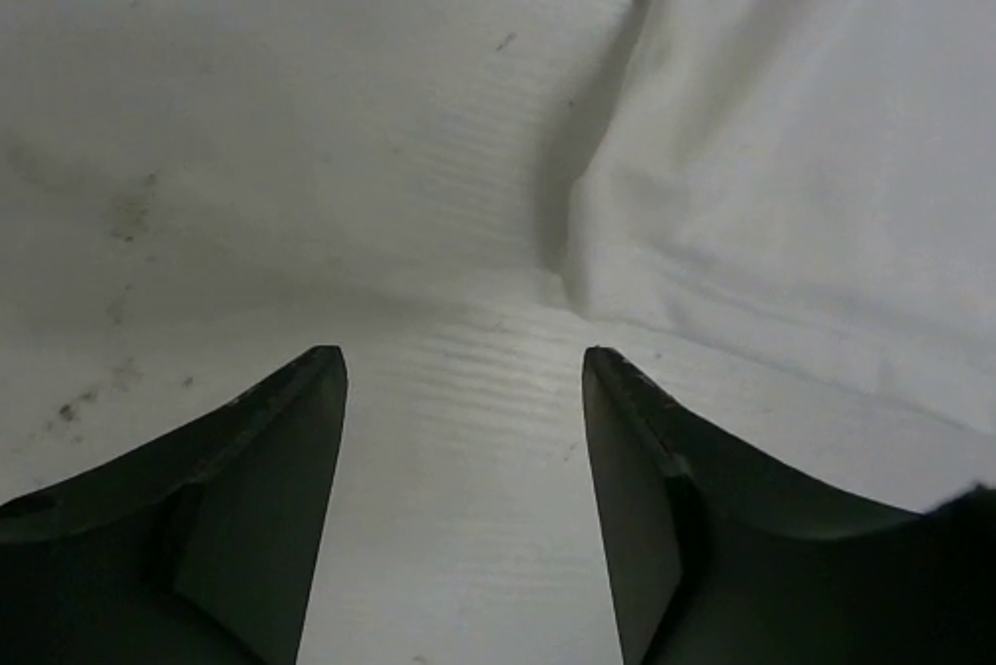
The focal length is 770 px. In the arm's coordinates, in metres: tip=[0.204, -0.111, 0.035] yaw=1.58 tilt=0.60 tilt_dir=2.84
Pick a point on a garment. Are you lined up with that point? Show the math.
Garment: at (860, 168)
Going straight down, the gripper lands at: (437, 313)
Error right in the picture ≈ 0.102 m
Error up in the picture ≈ 0.030 m
Picture right, in the arm's axes = (cos(yaw), sin(yaw)) = (cos(1.58), sin(1.58)) = (-0.009, 1.000)
Picture up, in the arm's axes = (-sin(yaw), cos(yaw)) = (-1.000, -0.009)
Move = error right × picture right + error up × picture up = 0.102 × (-0.009, 1.000) + 0.030 × (-1.000, -0.009) = (-0.031, 0.102) m
Goal = tip + move = (0.204, -0.111) + (-0.031, 0.102) = (0.173, -0.009) m
Length of the move = √((-0.031)² + 0.102²) = 0.107 m
Lined up (within 0.02 m)? 0.107 ≥ 0.02, so no
